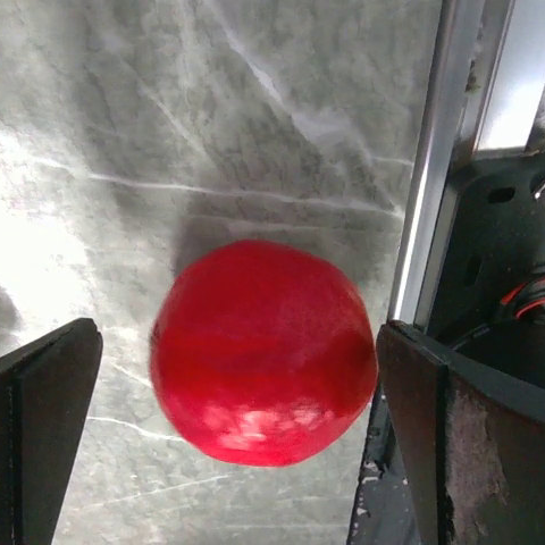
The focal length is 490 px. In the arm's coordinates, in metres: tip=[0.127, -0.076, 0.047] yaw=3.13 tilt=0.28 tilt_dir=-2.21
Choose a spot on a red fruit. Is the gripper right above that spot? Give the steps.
Red fruit: at (262, 341)
Where the gripper would land: (237, 332)
Error right in the picture ≈ 0.006 m
Error up in the picture ≈ 0.008 m
Picture right, in the arm's axes = (cos(yaw), sin(yaw)) = (cos(3.13), sin(3.13)) = (-1.000, 0.012)
Picture up, in the arm's axes = (-sin(yaw), cos(yaw)) = (-0.012, -1.000)
Move = error right · picture right + error up · picture up = 0.006 · (-1.000, 0.012) + 0.008 · (-0.012, -1.000) = (-0.006, -0.008) m
New position = tip + move = (0.127, -0.076) + (-0.006, -0.008) = (0.121, -0.084) m
Length of the move = √((-0.006)² + (-0.008)²) = 0.010 m
Lined up (within 0.02 m)? 0.010 < 0.02, so yes
